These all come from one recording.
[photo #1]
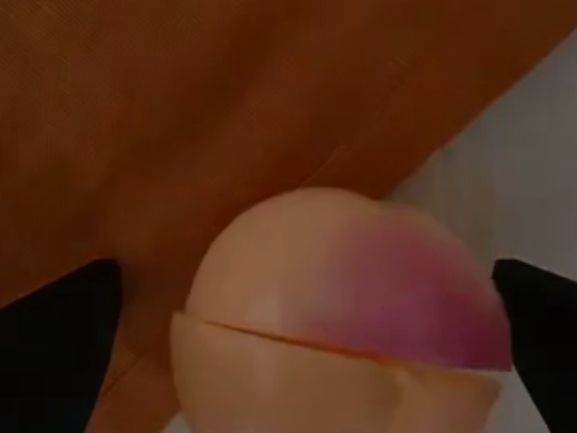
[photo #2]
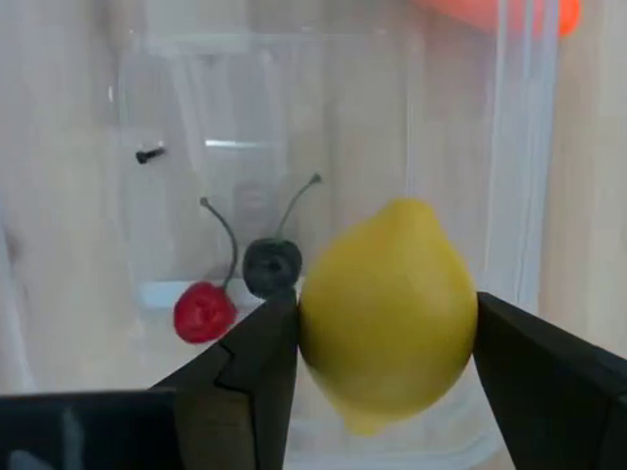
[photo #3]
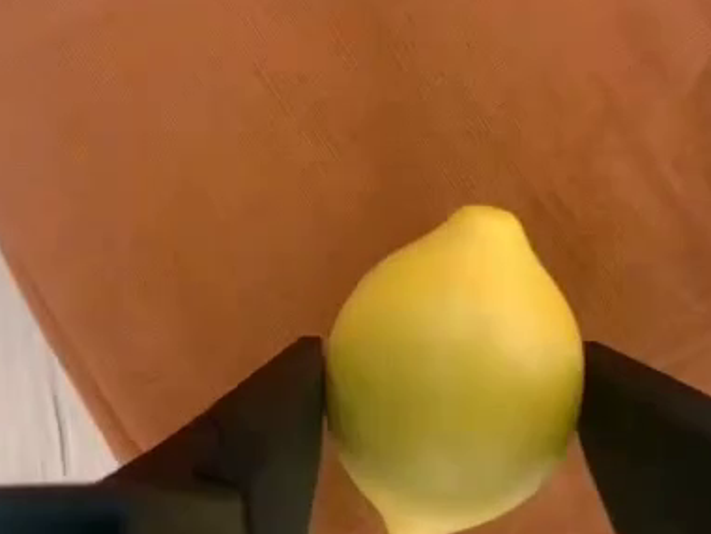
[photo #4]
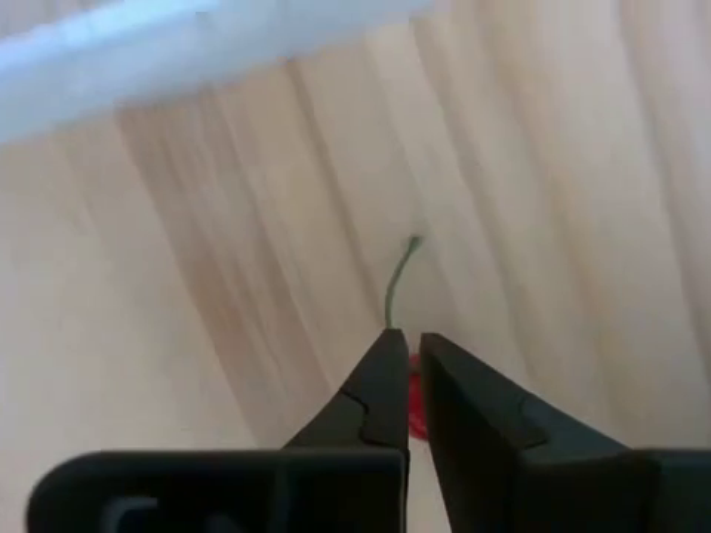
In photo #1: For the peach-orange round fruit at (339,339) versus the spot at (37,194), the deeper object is the spot at (37,194).
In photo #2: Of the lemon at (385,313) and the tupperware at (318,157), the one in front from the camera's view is the lemon.
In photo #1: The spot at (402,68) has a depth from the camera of 0.100m.
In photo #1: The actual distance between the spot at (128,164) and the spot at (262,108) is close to 0.027m.
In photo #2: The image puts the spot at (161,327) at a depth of 0.200m.
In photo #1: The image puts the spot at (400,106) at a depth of 0.102m.
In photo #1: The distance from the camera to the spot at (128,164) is 0.099m.
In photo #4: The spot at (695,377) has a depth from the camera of 0.156m.
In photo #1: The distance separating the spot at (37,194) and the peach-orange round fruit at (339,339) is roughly 0.063m.
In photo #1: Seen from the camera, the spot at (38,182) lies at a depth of 0.098m.
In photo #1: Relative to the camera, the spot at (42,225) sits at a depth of 0.100m.
